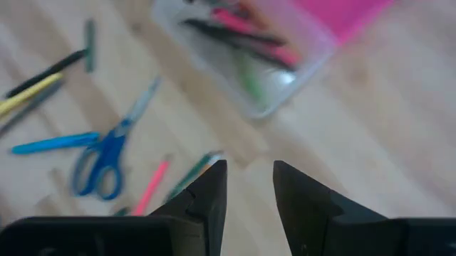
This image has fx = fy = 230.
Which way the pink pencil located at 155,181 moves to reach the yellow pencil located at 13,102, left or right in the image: left.
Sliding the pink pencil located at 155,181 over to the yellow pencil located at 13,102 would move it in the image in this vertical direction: up.
